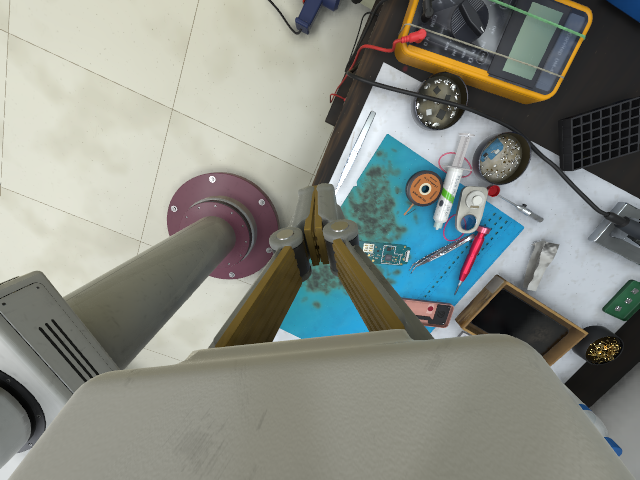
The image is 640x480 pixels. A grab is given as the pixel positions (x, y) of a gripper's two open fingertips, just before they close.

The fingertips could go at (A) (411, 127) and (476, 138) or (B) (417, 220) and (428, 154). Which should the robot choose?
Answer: B

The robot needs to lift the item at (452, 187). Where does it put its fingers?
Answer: [[399, 175], [461, 186]]

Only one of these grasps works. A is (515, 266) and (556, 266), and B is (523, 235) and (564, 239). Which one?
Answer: A

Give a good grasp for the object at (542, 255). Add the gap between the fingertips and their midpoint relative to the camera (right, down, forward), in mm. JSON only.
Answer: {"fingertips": [[516, 264], [558, 263]], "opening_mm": 62, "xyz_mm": [319, 36, 382]}

